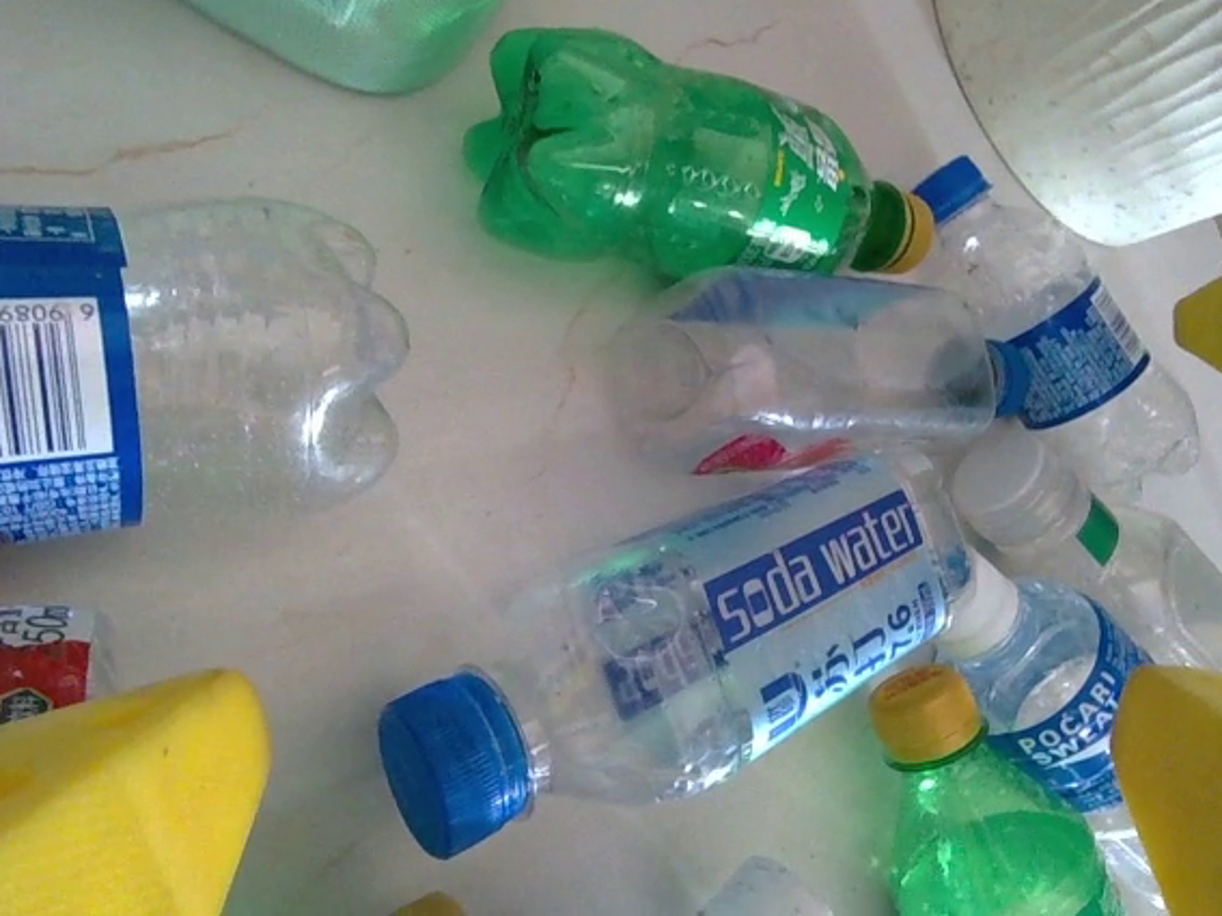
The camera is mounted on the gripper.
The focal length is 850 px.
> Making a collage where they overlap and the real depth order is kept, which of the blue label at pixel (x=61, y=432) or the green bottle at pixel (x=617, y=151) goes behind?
the green bottle
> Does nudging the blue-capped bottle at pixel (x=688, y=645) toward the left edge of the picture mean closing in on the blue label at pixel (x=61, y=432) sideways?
yes
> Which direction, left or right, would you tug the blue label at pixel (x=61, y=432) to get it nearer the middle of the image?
right
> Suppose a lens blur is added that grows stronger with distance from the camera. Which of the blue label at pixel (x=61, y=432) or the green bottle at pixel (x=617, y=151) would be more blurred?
the green bottle
